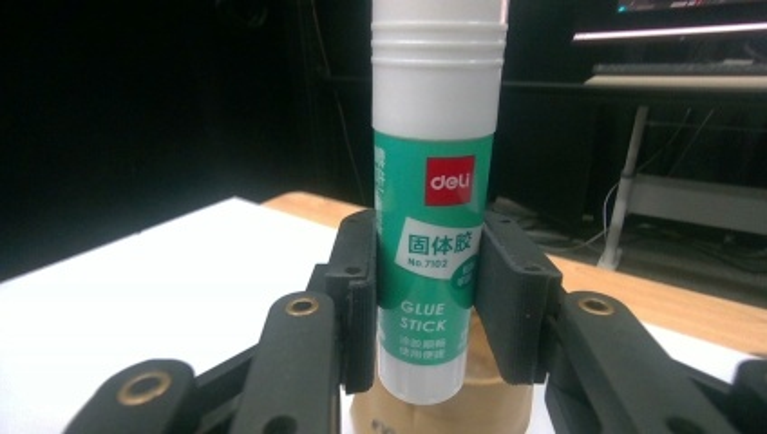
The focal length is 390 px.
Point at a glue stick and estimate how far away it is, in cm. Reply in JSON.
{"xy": [438, 37], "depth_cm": 6.7}
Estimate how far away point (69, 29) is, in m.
0.87
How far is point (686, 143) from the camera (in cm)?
152.9
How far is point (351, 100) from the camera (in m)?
1.36
